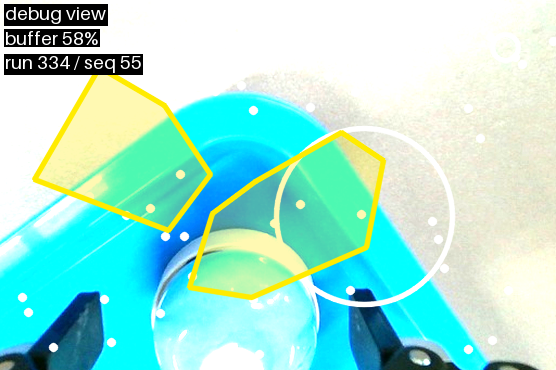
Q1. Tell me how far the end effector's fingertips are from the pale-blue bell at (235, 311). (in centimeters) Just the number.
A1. 2.5

